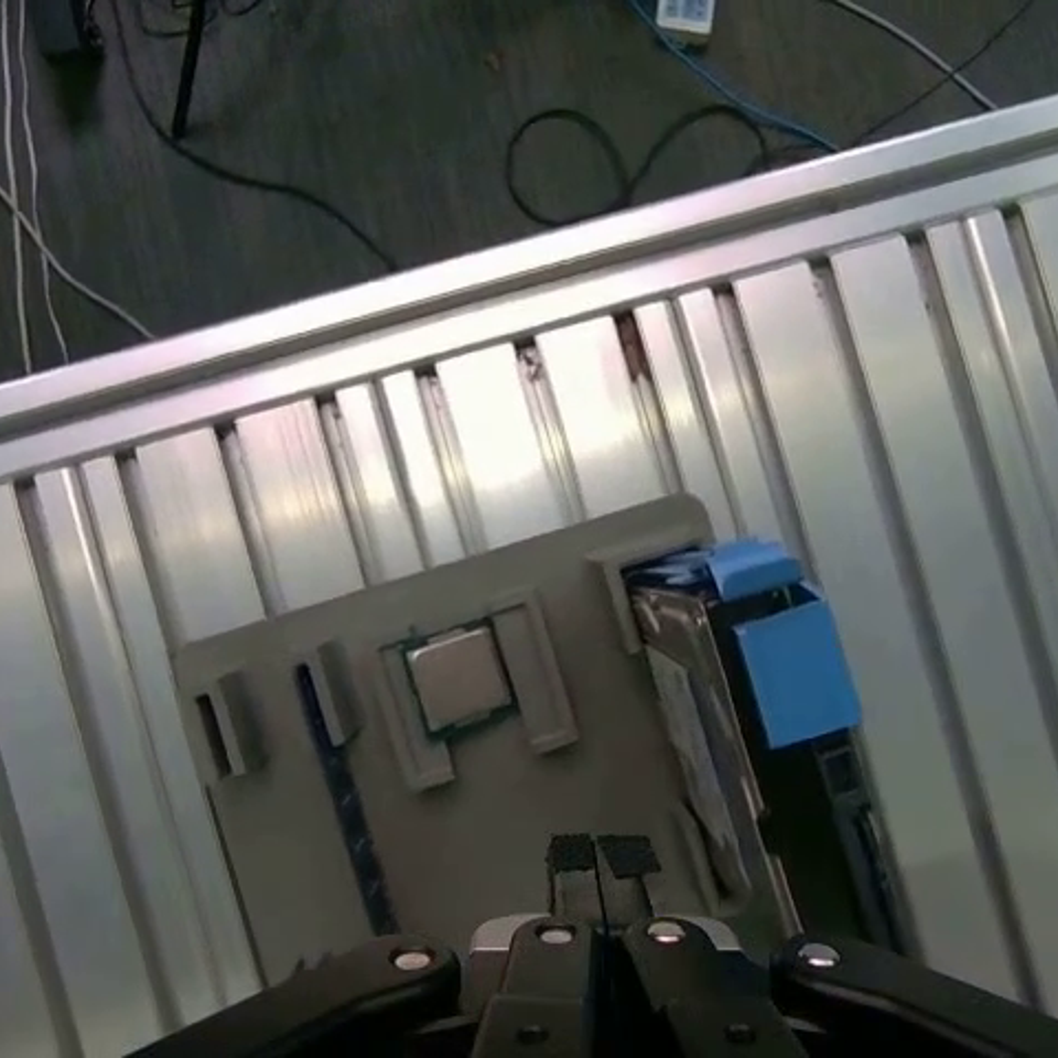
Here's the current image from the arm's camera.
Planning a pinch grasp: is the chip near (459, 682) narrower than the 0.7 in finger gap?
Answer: No
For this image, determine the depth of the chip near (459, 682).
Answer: Approximately 317 mm
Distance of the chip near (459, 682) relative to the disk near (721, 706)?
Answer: Approximately 145 mm
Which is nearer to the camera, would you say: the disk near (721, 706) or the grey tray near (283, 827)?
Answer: The disk
